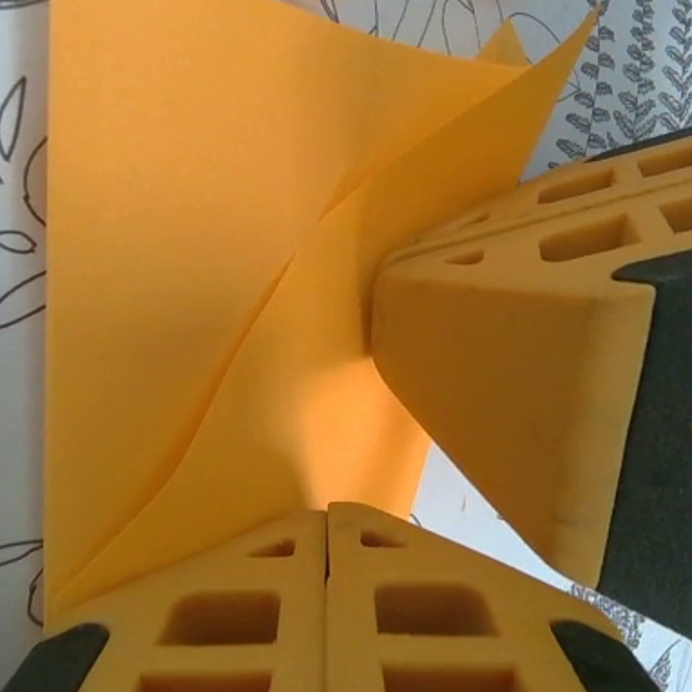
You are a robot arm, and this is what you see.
(1) Follow the gripper's pointing line: does it get within 2 cm of the paper at column 240, row 178?
Solution: no
(2) Distance from the jaw tips to the paper at column 240, row 178 along the approach axis?
Solution: Looks like 0.7 cm.
